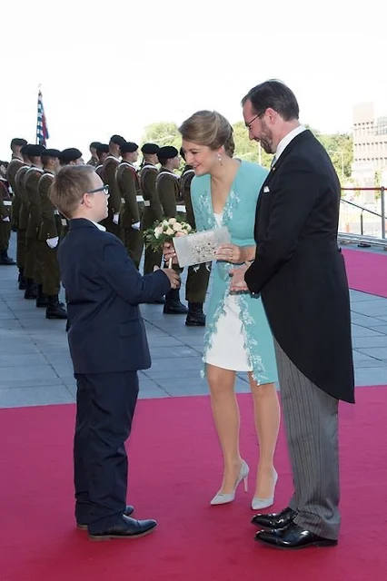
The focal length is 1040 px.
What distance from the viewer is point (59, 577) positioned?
3.83 metres

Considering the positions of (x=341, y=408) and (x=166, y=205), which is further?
(x=166, y=205)

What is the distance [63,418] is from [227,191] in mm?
2299

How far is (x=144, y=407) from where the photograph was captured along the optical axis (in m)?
6.57

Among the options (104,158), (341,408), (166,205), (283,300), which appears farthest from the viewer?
(104,158)

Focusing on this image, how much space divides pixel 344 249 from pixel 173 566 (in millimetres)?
14046

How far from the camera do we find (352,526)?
4.28m

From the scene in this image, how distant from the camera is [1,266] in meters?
17.2

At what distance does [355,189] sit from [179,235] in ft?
47.9

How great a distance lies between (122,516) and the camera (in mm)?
4266

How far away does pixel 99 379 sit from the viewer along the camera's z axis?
4242 mm

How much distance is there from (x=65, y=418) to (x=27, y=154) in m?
6.82

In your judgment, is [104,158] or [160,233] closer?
[160,233]

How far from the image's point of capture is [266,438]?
183 inches

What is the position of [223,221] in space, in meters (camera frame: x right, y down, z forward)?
(0.13, -0.30, 4.57)

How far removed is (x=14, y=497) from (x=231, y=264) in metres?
1.46

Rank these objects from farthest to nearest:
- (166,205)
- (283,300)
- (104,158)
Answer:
(104,158)
(166,205)
(283,300)

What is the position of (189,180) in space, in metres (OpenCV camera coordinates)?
(-0.04, -1.14, 10.82)

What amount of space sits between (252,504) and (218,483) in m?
0.36

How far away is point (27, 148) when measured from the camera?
1273 cm

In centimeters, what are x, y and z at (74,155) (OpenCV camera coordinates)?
(-118, -134, 1039)

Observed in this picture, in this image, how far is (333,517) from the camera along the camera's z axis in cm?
404
